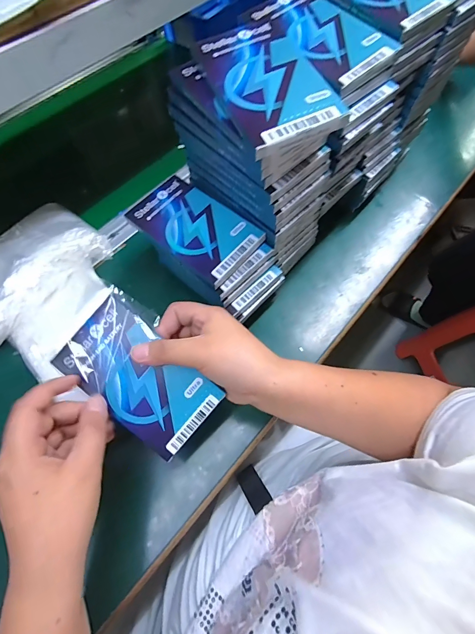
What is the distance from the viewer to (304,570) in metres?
0.215

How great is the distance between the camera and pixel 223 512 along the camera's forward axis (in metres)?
0.376

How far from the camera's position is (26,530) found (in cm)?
21.1

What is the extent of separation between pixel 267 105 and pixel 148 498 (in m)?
0.402

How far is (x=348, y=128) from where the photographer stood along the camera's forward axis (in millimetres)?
300

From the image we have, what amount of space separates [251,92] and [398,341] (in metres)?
1.120

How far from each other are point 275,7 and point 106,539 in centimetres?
54.1

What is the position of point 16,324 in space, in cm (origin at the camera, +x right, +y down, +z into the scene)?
(-24.5, 0.8, 36.4)

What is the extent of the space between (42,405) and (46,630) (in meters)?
0.135

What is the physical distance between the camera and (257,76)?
0.256m

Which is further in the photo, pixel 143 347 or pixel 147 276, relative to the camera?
pixel 147 276

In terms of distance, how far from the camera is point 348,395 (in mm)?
284

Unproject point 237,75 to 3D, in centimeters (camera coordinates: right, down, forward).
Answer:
(0.0, -18.9, 25.7)

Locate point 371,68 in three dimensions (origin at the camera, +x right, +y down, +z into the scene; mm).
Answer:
(116, -215, 284)

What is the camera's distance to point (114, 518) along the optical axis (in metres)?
0.339

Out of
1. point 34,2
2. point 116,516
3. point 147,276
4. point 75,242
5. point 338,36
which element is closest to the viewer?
point 34,2

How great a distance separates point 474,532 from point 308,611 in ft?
0.327

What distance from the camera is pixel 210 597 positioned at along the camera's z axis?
0.299 metres

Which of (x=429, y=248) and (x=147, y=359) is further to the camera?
(x=429, y=248)

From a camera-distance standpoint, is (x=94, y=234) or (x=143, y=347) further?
(x=94, y=234)

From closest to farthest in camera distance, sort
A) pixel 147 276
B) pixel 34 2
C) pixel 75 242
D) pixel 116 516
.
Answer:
pixel 34 2 < pixel 116 516 < pixel 75 242 < pixel 147 276

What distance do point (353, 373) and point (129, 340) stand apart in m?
0.203

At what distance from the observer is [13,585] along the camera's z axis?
0.690ft
